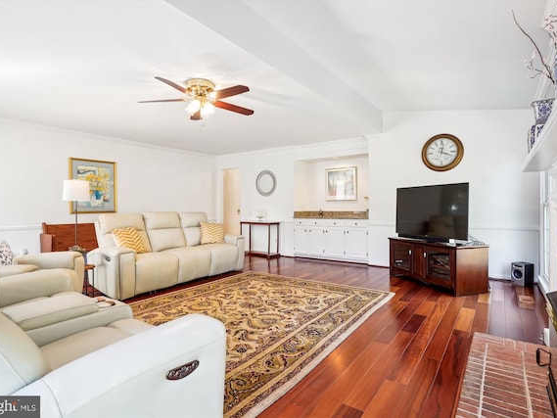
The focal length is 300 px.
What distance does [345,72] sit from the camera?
3316 mm

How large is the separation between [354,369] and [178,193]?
5409mm

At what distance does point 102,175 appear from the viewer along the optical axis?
17.1ft

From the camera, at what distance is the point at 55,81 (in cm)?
290

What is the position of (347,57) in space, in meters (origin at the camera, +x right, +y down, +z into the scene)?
(0.67, -1.47, 2.89)

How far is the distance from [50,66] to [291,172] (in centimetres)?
433

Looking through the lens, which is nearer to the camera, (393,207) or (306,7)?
(306,7)

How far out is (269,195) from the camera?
6.60m

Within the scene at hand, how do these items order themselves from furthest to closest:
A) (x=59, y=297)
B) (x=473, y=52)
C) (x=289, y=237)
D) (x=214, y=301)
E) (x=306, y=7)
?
(x=289, y=237)
(x=214, y=301)
(x=473, y=52)
(x=306, y=7)
(x=59, y=297)

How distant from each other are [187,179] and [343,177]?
3.37 meters

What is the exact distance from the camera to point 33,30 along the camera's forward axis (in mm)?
2037

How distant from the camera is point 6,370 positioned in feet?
2.78

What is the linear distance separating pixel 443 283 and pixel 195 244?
3593 millimetres

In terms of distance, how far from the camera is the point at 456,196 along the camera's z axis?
3.68 m

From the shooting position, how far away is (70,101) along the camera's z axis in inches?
136

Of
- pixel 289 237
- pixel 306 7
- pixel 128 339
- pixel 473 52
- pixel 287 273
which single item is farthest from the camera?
pixel 289 237

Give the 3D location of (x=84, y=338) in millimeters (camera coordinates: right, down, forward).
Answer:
(-948, 633, 1499)

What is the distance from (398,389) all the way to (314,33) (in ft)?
8.78

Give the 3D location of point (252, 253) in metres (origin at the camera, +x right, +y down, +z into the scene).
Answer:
(-0.59, 0.99, 6.77)

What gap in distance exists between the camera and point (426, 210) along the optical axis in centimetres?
406

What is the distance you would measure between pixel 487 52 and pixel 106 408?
11.1ft

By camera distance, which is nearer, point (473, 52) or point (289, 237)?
point (473, 52)

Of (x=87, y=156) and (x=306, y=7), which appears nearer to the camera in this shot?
(x=306, y=7)
